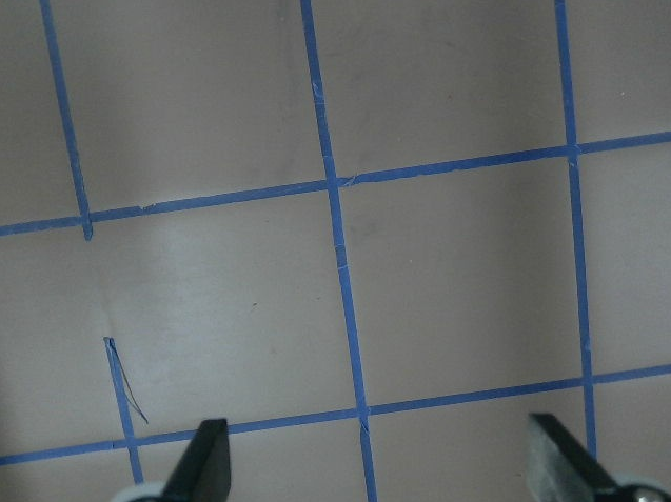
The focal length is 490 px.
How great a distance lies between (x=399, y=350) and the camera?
50.7 cm

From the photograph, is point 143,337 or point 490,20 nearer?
point 490,20

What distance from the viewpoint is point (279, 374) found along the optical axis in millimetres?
508

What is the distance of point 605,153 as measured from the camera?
1.584ft

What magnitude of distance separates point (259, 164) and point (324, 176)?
6.5 cm

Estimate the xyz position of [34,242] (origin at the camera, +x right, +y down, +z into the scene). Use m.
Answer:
(-0.301, -0.008, 0.488)

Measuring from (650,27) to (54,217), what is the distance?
61.0 centimetres

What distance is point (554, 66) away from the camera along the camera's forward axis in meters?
0.471

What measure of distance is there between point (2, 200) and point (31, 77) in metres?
0.123

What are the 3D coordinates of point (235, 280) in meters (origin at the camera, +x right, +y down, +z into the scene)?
(-0.101, 0.030, 0.496)

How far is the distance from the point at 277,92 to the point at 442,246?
22.3 cm

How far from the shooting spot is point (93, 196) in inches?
19.03

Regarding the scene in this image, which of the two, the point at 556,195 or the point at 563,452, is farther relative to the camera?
the point at 556,195

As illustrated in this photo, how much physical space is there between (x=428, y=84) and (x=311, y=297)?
9.40 inches

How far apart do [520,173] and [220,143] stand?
0.297 meters

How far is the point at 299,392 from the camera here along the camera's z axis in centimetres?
51.1

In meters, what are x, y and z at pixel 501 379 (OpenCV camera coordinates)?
(0.175, 0.135, 0.512)

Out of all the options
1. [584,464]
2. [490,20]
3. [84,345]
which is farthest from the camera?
[84,345]

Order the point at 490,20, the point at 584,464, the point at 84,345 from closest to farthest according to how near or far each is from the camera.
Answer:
the point at 584,464, the point at 490,20, the point at 84,345

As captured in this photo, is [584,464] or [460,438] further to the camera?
[460,438]

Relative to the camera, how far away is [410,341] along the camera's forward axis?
0.506 m

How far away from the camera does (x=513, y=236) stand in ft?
1.616

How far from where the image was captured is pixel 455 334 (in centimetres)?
50.5
